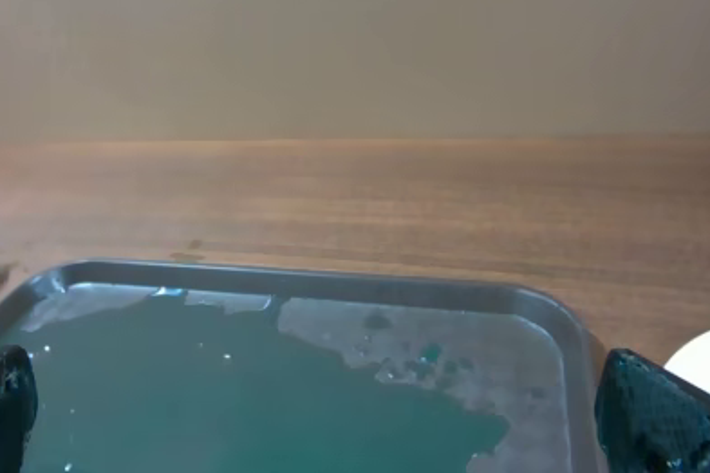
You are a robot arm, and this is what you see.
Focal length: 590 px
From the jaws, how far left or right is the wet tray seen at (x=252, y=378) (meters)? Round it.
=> Left by 0.04 meters.
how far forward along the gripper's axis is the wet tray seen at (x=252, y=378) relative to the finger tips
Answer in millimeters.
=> 193 millimeters.
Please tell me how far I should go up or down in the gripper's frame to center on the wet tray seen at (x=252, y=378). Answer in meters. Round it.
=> Down by 0.19 meters.
